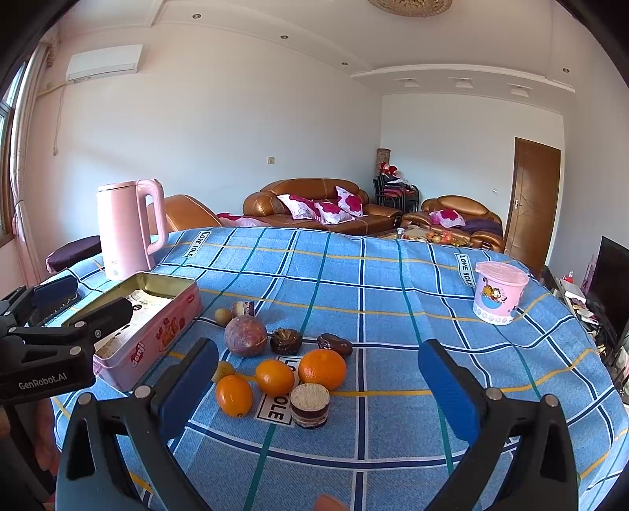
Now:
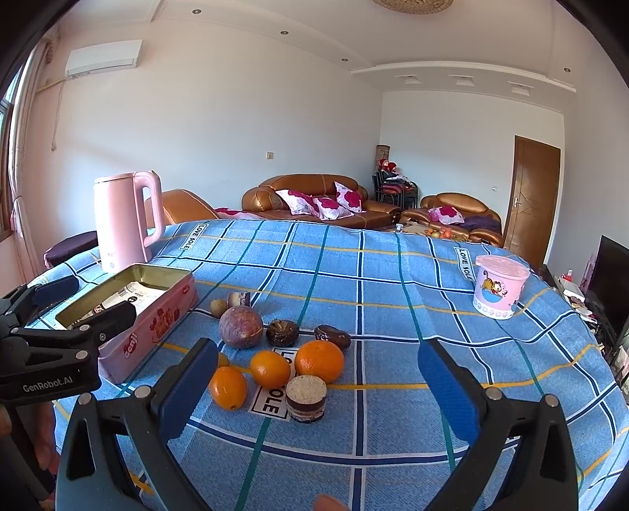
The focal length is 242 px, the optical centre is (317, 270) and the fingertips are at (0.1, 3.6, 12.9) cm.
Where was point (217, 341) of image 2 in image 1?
[222, 349]
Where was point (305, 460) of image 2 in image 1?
[309, 465]
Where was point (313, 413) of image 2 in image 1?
[316, 419]
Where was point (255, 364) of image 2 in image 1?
[260, 373]
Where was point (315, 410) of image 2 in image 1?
[318, 417]
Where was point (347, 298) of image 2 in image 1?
[349, 306]
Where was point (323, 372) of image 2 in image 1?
[326, 380]
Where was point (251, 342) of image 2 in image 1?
[256, 351]
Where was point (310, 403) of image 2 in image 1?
[313, 410]
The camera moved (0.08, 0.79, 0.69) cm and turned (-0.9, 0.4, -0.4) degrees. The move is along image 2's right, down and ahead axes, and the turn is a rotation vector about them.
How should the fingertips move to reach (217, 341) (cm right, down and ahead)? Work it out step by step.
In image 1: (222, 349)
Lens distortion: small
With the camera's turn undone = (222, 349) rotated by (0.9, -0.4, 0.4) degrees = (220, 344)
Parallax in x = 220 - 217 = 3 px, too small to triangulate
Estimated depth ≈ 26.1 cm
Right of the camera ≈ -11.9 cm
Down from the camera ≈ 8.4 cm
Offset = (right, down, depth) - fingertips = (-11.9, 8.4, 26.1) - (0.1, 3.6, 12.9) = (-12.0, 4.8, 13.2) cm
Between the fingers? no
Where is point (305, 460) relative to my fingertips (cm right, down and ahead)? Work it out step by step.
In image 1: (309, 465)
Lens distortion: too large to triangulate
Estimated depth ≈ 14.0 cm
Right of the camera ≈ -0.9 cm
Down from the camera ≈ 14.3 cm
Offset = (right, down, depth) - fingertips = (-0.9, 14.3, 14.0) - (0.1, 3.6, 12.9) = (-1.0, 10.7, 1.1) cm
Between the fingers? no
